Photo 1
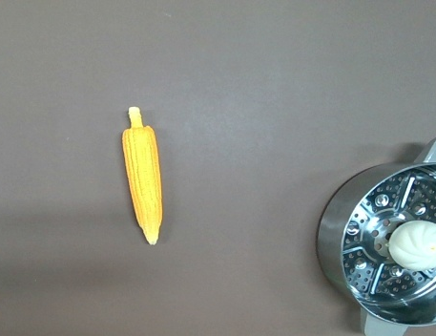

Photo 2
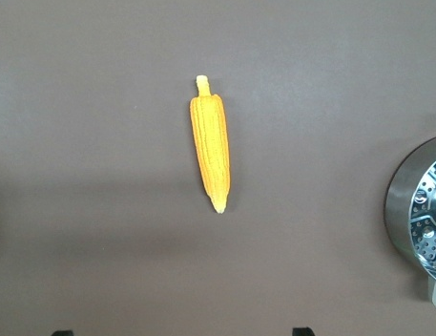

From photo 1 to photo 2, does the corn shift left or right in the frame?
right

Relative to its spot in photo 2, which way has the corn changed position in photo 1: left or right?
left

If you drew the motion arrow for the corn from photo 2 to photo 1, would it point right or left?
left

